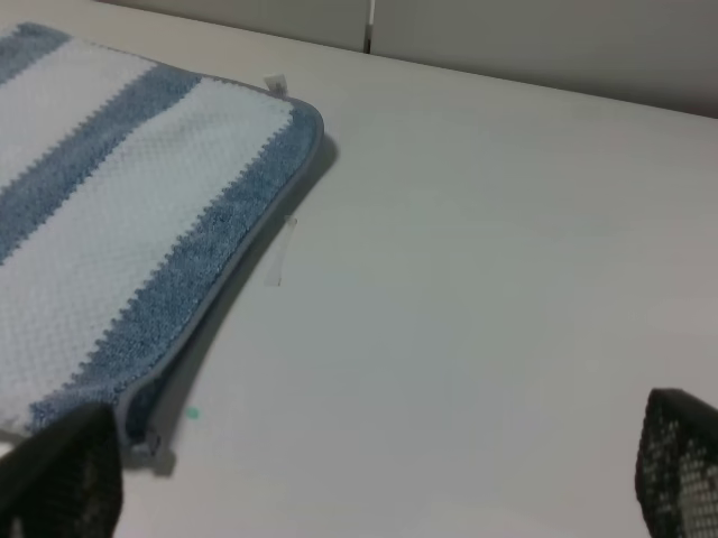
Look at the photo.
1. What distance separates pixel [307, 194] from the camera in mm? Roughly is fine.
537 mm
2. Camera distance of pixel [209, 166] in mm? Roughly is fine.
519 mm
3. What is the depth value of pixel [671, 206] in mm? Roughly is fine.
571 mm
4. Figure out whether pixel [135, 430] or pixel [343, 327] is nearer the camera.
Pixel [135, 430]
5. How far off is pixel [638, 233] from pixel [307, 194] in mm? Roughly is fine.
266 mm
